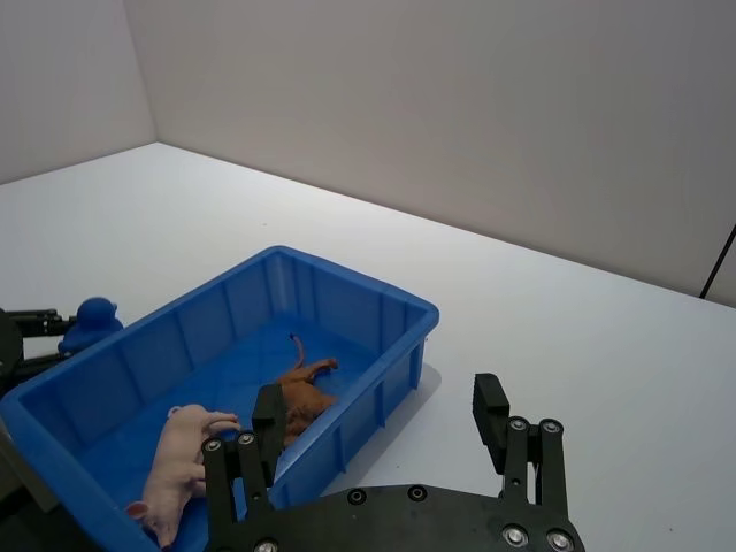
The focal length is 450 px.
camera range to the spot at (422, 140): 59 centimetres.
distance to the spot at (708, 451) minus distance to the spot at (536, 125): -17 centimetres.
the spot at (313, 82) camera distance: 64 centimetres.
